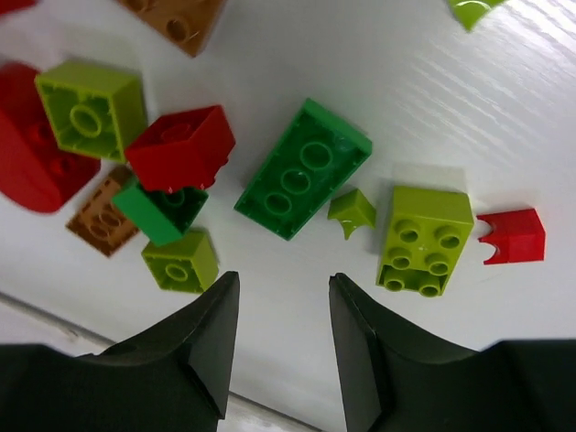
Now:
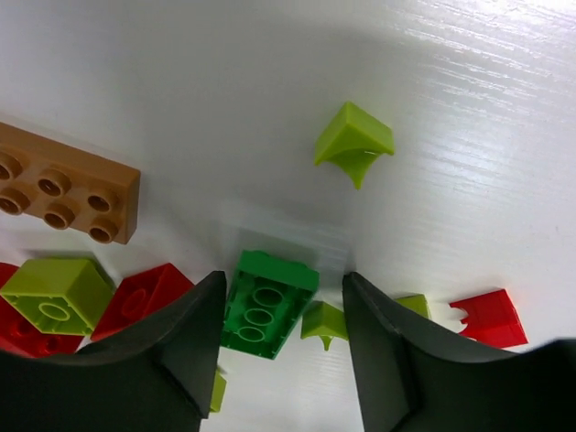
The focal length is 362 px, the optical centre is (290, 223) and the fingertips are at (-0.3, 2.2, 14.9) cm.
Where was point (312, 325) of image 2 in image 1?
[342, 207]
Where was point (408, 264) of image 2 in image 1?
[463, 156]
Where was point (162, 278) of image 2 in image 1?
[208, 119]
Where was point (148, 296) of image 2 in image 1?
[191, 130]
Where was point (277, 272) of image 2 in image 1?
[337, 126]
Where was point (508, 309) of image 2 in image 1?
[536, 225]
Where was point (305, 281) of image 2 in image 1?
[361, 142]
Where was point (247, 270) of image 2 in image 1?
[312, 113]
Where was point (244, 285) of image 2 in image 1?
[298, 133]
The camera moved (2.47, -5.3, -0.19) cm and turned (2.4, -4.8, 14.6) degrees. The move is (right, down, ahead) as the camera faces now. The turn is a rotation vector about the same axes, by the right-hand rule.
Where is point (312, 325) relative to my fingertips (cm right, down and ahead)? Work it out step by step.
Match in image 1: (342, 207)
Lens distortion: small
With the camera's turn undone = (342, 207) rotated by (-2.4, 4.8, -14.6) degrees = (369, 205)
Parallax in y = 205 - 325 = -120 px
Pixels from centre = 205 - 223 = -18 px
Depth = (focal length · move down - pixels from centre · move ahead) / parallax = (362 · (-5.3) - (-18) · (-0.19)) / (-120) = (-1918.6 - 3.42) / (-120) = -1922.02 / (-120) = 16.0 cm
Right of the camera = (x - centre x) · depth / focal length = (312 - 290) · 16.0 / 362 = 1.0 cm
Down from the camera = (y - centre y) · depth / focal length = (325 - 223) · 16.0 / 362 = 4.5 cm
Offset = (right, down, depth) - fingertips = (1.0, 4.5, 16.0) - (-0.3, 2.2, 14.9) = (1.3, 2.3, 1.1) cm
Would the fingertips close on that exact spot? no
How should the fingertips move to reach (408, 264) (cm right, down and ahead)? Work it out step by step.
Match in image 1: (463, 156)
Lens distortion: small
With the camera's turn undone = (463, 156) rotated by (-2.4, 4.8, -14.6) degrees = (478, 122)
Parallax in y = 122 - 264 = -142 px
Pixels from centre = 122 - 223 = -101 px
Depth = (focal length · move down - pixels from centre · move ahead) / parallax = (362 · (-5.3) - (-101) · (-0.19)) / (-142) = (-1918.6 - 19.19) / (-142) = -1937.79 / (-142) = 13.6 cm
Right of the camera = (x - centre x) · depth / focal length = (408 - 290) · 13.6 / 362 = 4.4 cm
Down from the camera = (y - centre y) · depth / focal length = (264 - 223) · 13.6 / 362 = 1.5 cm
Offset = (right, down, depth) - fingertips = (4.4, 1.5, 13.6) - (-0.3, 2.2, 14.9) = (4.7, -0.7, -1.3) cm
Would the fingertips close on that exact spot? maybe
